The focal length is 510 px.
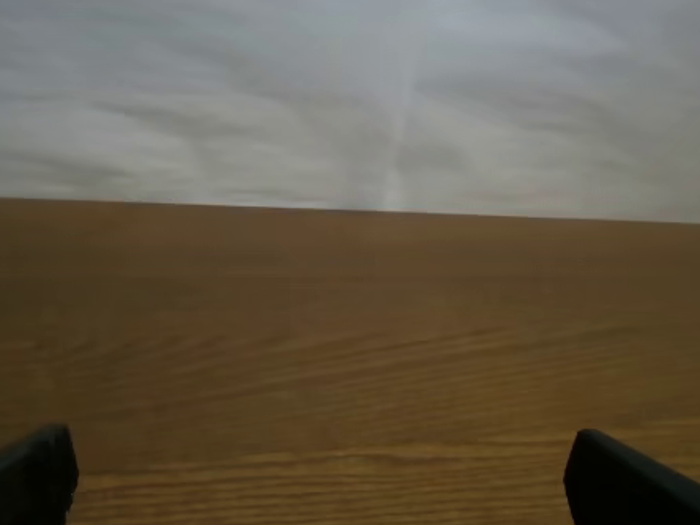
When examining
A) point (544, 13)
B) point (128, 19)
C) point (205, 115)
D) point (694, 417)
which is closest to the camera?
point (694, 417)

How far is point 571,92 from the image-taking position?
665mm

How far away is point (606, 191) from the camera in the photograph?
0.760 m

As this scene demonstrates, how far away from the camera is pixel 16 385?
32.0 centimetres

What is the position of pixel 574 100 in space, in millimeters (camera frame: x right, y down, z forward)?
(285, -207, 672)

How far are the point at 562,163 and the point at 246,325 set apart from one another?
513 millimetres

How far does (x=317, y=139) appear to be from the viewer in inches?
24.20

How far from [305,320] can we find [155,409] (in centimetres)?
15.1

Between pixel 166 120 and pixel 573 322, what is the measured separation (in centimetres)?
47.6

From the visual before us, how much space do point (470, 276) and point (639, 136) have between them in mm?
364

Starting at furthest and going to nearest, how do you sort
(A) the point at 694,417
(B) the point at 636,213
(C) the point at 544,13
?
1. (B) the point at 636,213
2. (C) the point at 544,13
3. (A) the point at 694,417

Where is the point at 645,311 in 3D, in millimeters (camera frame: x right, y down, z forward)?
(310, 52, 554)

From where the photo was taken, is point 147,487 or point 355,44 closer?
point 147,487

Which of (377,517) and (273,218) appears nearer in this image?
(377,517)

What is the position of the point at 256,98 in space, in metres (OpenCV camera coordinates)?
(-0.106, -0.184, 0.572)

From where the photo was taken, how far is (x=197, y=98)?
0.556 m

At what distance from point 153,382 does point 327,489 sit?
142 millimetres

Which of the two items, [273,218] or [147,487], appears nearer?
[147,487]

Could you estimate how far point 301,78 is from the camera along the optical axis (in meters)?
0.574

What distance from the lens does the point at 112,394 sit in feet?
1.077

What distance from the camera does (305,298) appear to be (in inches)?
18.44

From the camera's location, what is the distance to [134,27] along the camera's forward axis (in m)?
0.506

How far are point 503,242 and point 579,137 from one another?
0.605ft
